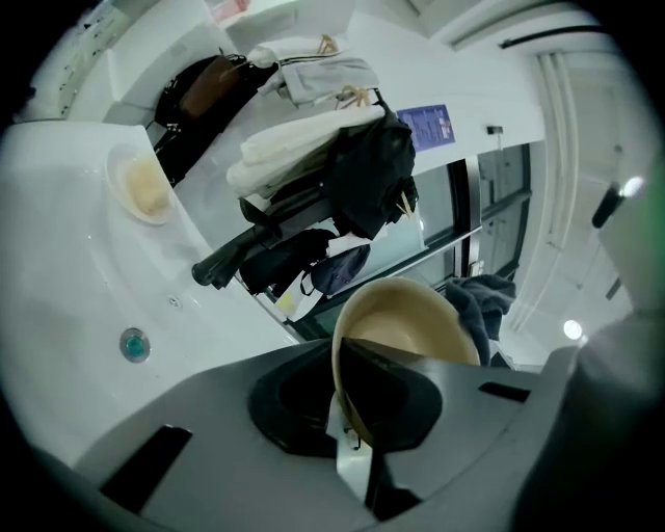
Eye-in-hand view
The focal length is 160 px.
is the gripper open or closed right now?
it looks closed around the edge of something.
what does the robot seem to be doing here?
holding a tan bowl near a sink
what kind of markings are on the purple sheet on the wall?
it has lines of small pale print on it.
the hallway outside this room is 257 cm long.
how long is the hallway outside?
the hallway is 257 cm long.
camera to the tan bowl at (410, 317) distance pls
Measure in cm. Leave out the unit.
13.4
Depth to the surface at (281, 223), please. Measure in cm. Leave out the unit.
64.1
